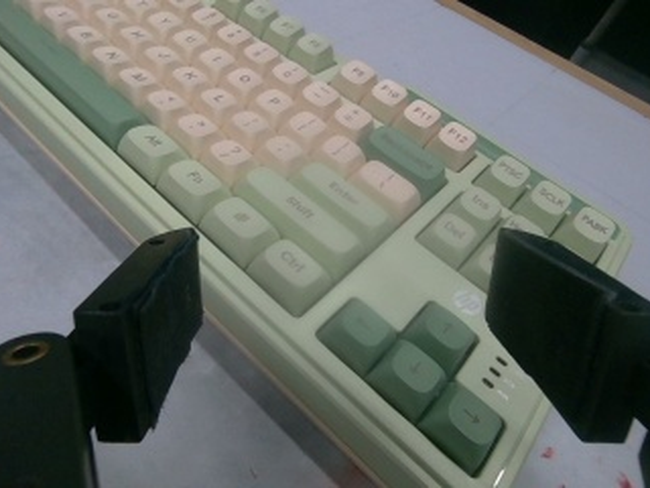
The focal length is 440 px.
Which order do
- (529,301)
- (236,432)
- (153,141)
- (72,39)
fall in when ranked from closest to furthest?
(529,301) < (236,432) < (153,141) < (72,39)

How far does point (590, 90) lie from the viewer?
370 mm

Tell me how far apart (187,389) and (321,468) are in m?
0.047

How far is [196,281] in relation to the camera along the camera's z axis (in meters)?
0.094

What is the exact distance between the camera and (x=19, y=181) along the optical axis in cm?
16.6

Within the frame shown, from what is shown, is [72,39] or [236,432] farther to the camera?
[72,39]

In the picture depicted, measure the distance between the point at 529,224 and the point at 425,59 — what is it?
8.08 inches

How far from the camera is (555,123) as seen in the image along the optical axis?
31.5 centimetres

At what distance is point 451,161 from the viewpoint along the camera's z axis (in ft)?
0.632

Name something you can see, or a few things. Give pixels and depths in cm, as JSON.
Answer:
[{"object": "arrow keys", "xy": [409, 367], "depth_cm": 12.5}]

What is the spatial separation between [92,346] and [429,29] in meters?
0.381

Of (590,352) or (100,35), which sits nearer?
(590,352)

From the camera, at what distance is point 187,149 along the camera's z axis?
0.165 metres

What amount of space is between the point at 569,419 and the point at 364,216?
9.4 cm

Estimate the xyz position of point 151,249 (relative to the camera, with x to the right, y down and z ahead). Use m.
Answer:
(-0.034, 0.001, 0.086)

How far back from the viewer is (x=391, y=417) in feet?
0.398

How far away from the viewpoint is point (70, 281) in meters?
0.146

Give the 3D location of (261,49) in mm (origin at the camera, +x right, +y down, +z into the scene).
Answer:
(-30, -92, 207)
